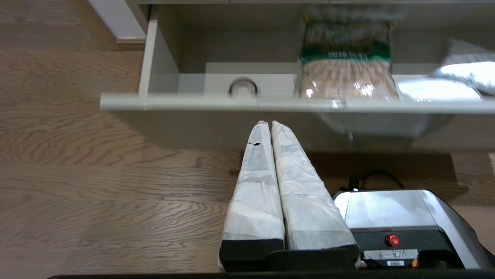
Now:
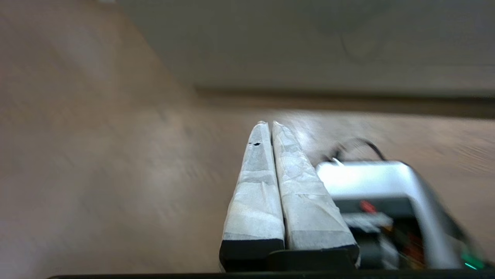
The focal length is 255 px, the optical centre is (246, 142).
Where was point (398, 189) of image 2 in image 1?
[426, 220]
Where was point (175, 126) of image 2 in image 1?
[187, 162]
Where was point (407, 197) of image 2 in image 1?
[438, 230]
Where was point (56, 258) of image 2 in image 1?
out of view
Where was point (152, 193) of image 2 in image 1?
[161, 231]
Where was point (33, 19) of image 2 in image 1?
[66, 69]
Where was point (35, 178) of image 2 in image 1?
[46, 216]
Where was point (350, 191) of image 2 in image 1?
[372, 222]
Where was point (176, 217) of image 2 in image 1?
[185, 258]
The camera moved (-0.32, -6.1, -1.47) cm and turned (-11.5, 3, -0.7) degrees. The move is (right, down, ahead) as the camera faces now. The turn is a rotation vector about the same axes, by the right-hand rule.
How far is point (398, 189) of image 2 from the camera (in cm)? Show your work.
In image 1: (426, 220)
Lens distortion: small
Corrected for the turn = (426, 220) rotated by (11.5, -3, 0.7) degrees = (400, 167)
Parallax in y = 167 − 189 = -22 px
Pixels from centre = 167 − 142 = 25 px
Depth = (focal length × move down − pixels from centre × move ahead) / parallax = (255 × (-6.1) − 25 × (-1.47)) / (-22) = (-1555.5 − (-36.75)) / (-22) = -1518.75 / (-22) = 69.0 cm
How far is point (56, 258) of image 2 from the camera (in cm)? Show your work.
In image 1: out of view, so can't triangulate
Depth ≈ 89.9 cm
